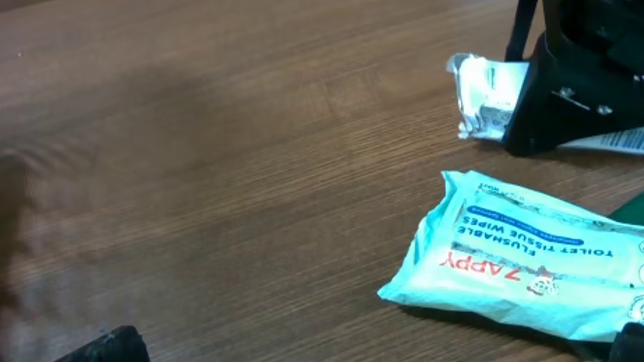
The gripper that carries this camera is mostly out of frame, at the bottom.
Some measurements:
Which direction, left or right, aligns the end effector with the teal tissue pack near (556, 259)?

right

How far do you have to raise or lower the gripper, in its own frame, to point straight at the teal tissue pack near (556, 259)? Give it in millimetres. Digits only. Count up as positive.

-32

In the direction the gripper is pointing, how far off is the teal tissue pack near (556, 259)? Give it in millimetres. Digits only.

79

